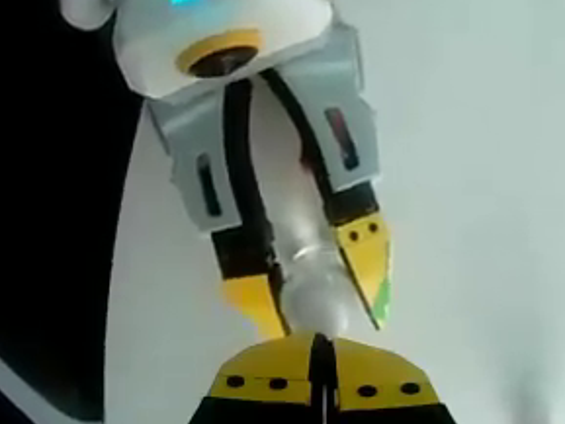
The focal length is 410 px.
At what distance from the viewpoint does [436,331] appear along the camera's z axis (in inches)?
9.17

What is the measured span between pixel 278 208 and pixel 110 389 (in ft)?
0.577

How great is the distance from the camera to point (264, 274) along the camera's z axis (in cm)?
17.3

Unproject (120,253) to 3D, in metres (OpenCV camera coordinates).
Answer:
(-0.100, 0.028, 0.242)

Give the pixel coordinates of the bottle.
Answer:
(300,256)

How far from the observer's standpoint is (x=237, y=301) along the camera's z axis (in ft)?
0.580

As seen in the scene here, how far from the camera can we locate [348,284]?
6.91 inches

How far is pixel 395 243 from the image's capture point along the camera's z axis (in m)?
0.230

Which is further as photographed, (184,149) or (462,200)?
(462,200)

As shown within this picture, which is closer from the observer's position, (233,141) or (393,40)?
(233,141)

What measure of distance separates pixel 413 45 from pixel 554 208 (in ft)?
0.446

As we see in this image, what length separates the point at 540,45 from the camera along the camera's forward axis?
211mm

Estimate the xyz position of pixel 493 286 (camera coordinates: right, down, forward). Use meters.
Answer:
(0.126, 0.050, 0.228)

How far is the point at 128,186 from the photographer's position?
238 millimetres

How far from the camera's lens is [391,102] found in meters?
0.223

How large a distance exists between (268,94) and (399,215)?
0.330ft

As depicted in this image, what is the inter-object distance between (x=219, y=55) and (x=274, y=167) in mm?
122
